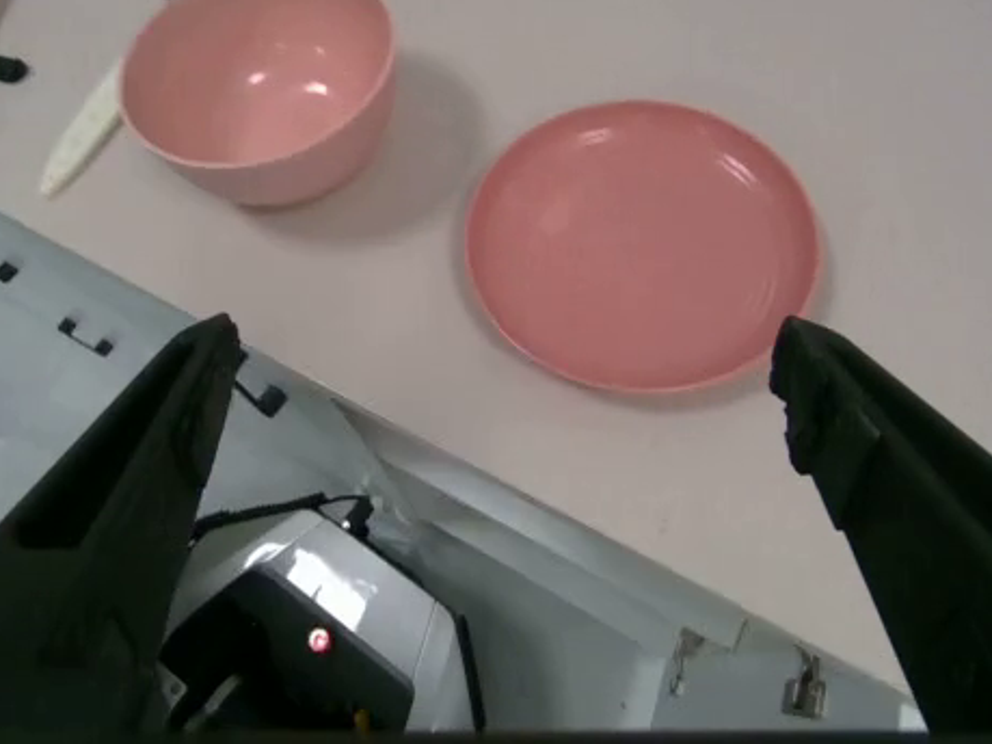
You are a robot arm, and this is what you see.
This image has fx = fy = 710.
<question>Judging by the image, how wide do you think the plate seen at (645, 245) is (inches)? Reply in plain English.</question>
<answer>The true width of the plate seen at (645, 245) is 6.6 inches.</answer>
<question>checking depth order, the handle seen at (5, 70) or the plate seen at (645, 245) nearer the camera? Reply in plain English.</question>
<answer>In this photo, of the handle seen at (5, 70) and the plate seen at (645, 245), the one closer to the camera is the plate.</answer>
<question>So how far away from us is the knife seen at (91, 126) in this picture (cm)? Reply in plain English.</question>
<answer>From where the picture was taken, the knife seen at (91, 126) is about 44.1 centimetres away.</answer>
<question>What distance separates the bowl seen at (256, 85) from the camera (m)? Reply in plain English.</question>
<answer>The camera is separated from the bowl seen at (256, 85) by 0.418 metres.</answer>
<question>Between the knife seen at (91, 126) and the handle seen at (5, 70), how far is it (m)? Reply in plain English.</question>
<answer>The actual distance between the handle seen at (5, 70) and the knife seen at (91, 126) is close to 0.098 metres.</answer>
